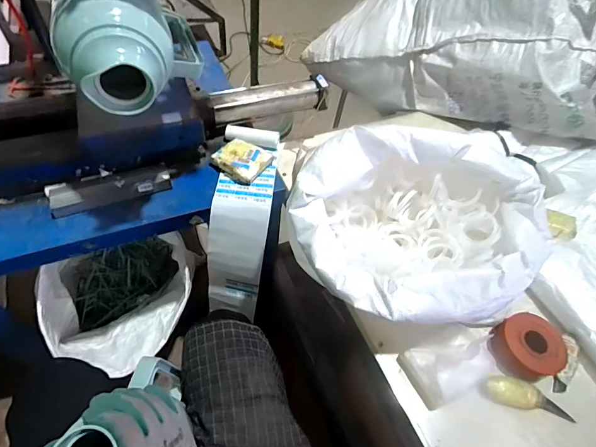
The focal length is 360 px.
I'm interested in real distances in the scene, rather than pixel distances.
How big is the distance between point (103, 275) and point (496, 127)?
1.144m

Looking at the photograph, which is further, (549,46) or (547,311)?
(549,46)

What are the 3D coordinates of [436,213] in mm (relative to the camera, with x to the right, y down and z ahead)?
(239, -18, 623)

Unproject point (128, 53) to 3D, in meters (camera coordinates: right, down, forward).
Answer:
(-0.212, -0.212, 0.441)

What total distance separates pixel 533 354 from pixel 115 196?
76.0cm

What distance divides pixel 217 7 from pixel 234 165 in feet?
6.865

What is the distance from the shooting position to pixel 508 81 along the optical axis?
0.873 metres

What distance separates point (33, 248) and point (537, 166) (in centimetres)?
106.0

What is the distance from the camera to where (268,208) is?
67.1cm

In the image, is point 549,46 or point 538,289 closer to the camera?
point 538,289

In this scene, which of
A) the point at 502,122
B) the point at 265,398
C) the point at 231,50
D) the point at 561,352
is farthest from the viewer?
the point at 231,50

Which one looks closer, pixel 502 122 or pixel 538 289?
pixel 538 289

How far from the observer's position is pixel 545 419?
0.561m

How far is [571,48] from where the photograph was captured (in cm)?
85.5

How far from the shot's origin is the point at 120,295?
102.9 cm

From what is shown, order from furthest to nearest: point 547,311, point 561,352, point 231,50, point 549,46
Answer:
point 231,50, point 549,46, point 547,311, point 561,352

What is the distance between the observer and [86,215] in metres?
0.619

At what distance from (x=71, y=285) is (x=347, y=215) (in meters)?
0.935

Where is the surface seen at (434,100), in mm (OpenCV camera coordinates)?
(372, -335, 984)

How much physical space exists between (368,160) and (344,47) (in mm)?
691

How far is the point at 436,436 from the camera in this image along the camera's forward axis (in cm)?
53.8

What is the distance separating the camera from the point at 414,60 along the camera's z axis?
99.9 centimetres

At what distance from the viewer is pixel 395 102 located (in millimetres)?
1060
